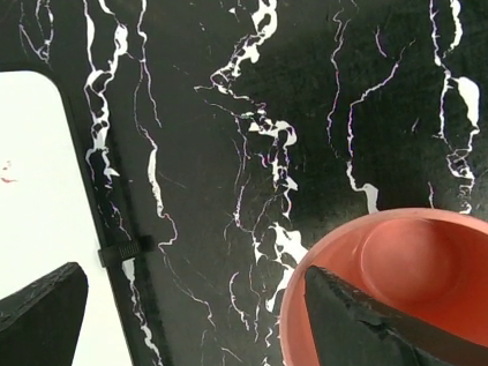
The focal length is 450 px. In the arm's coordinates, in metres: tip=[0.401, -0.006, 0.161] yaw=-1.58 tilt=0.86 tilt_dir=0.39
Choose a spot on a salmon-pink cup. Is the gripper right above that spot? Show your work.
Salmon-pink cup: at (444, 267)
Spot straight below the gripper: (295, 230)
Error right in the picture ≈ 0.085 m
Error up in the picture ≈ -0.015 m
Picture right, in the arm's axes = (cos(yaw), sin(yaw)) = (cos(-1.58), sin(-1.58)) = (-0.009, -1.000)
Picture up, in the arm's axes = (-sin(yaw), cos(yaw)) = (1.000, -0.009)
Move = error right × picture right + error up × picture up = 0.085 × (-0.009, -1.000) + (-0.015) × (1.000, -0.009) = (-0.016, -0.085) m
Target = tip + move = (0.401, -0.006) + (-0.016, -0.085) = (0.385, -0.091) m
Length of the move = √((-0.016)² + (-0.085)²) = 0.086 m
Lined up (within 0.02 m)? 0.086 ≥ 0.02, so no
